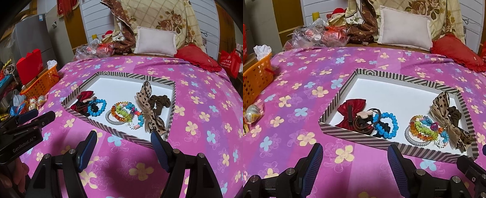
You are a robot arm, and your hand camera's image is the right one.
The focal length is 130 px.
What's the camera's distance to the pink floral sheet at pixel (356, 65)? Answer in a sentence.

The pink floral sheet at pixel (356, 65) sits 50 cm from the camera.

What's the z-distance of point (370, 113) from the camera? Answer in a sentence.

From where the picture was taken, point (370, 113) is about 28 cm away.

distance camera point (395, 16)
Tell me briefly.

The camera's distance to point (395, 16) comes out to 84 cm.

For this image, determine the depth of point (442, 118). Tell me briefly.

The distance between the lens and point (442, 118) is 26 cm.

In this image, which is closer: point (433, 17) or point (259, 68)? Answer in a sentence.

Of point (259, 68) and point (433, 17), the one nearer the lens is point (259, 68).

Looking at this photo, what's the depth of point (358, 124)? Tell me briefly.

Measured from the camera, point (358, 124) is 24 cm away.

